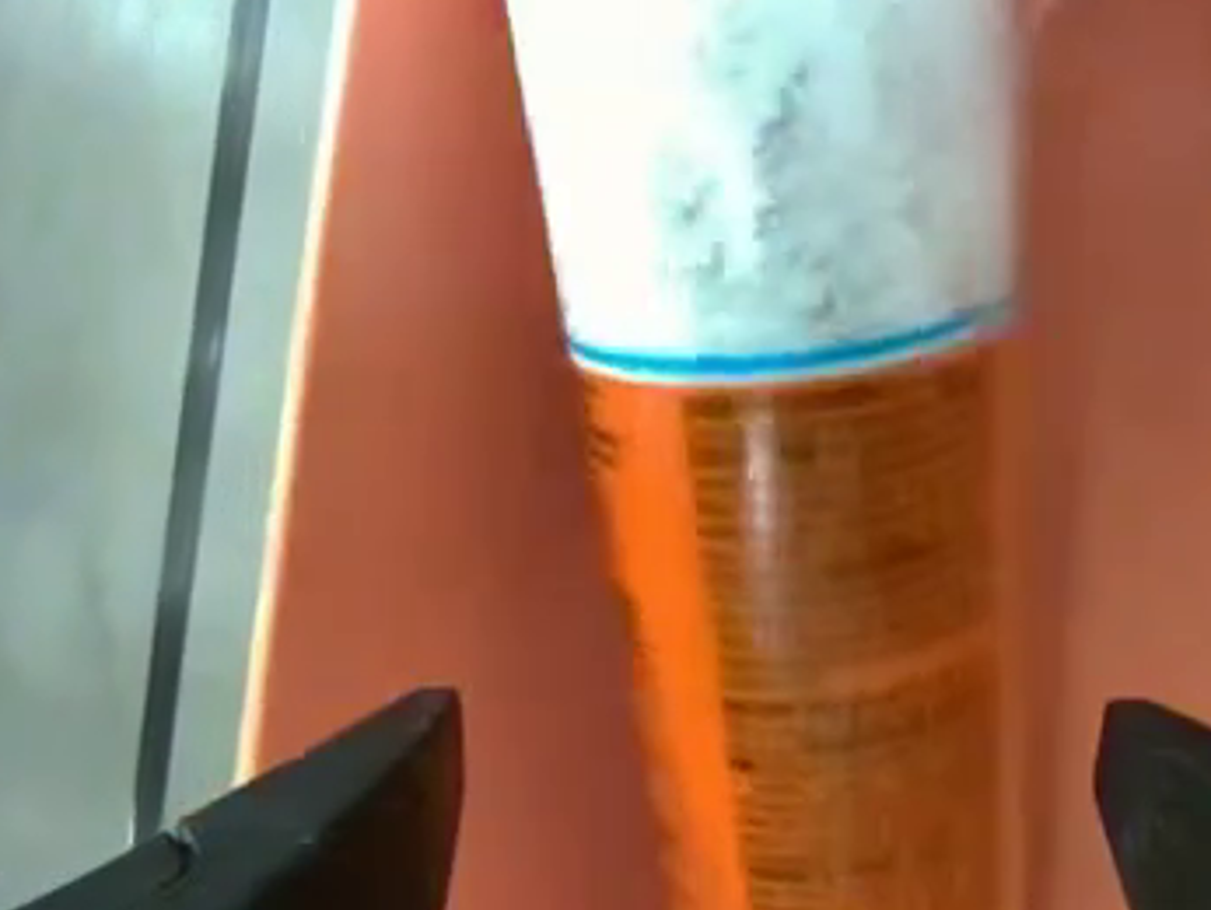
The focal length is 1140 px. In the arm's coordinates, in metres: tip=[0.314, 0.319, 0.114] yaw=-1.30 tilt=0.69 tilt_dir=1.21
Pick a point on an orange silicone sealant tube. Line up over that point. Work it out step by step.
Orange silicone sealant tube: pixel (761, 57)
Spot straight below the gripper: (825, 754)
Gap right in the picture ≈ 0.009 m (measured parallel to the ground, though from here the point appears left of the landing spot)
Gap up in the picture ≈ 0.057 m
Picture right, in the arm's axes = (cos(yaw), sin(yaw)) = (cos(-1.30), sin(-1.30)) = (0.267, -0.964)
Picture up, in the arm's axes = (-sin(yaw), cos(yaw)) = (0.964, 0.267)
Move = gap right * picture right + gap up * picture up = 0.009 * (0.267, -0.964) + 0.057 * (0.964, 0.267) = (0.057, 0.007) m
Goal = tip + move = (0.314, 0.319) + (0.057, 0.007) = (0.371, 0.326) m
Length of the move = sqrt(0.057^2 + 0.007^2) = 0.057 m
Lined up before the move (within 0.02 m)? 0.057 >= 0.02, so no
